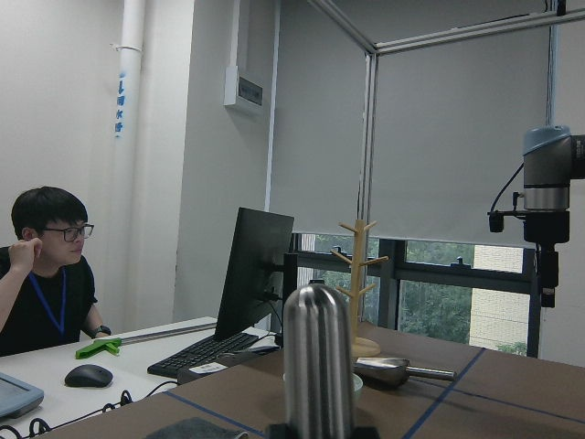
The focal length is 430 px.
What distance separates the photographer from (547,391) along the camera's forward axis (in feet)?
2.88

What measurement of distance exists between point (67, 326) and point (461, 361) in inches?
46.19

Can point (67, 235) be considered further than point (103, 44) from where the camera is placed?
No

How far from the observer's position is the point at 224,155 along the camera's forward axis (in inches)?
107.06

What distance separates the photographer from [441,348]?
117.1cm

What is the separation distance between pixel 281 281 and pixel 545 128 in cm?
85.8

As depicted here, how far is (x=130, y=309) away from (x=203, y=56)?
159.3 cm

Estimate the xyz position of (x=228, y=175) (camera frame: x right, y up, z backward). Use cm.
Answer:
(-41.5, 30.4, -275.9)

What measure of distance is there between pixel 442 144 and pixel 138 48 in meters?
1.90

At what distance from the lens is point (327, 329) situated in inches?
5.25

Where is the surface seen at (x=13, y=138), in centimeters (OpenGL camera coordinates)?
(-144.9, 43.3, -219.4)

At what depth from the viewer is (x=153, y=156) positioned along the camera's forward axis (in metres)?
2.56

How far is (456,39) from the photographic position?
127.6 centimetres

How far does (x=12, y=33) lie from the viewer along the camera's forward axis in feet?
7.11

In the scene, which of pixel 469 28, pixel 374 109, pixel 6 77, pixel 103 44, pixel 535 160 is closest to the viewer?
pixel 535 160

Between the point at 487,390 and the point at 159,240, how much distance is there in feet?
6.65

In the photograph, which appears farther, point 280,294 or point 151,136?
point 151,136

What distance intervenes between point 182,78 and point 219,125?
36.0 cm

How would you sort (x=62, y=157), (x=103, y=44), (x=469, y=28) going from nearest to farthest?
1. (x=469, y=28)
2. (x=62, y=157)
3. (x=103, y=44)

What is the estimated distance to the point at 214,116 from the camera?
8.647ft

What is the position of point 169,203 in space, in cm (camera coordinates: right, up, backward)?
(-71.6, 10.8, -246.8)

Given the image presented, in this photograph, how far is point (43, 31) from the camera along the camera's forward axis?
2.29 m
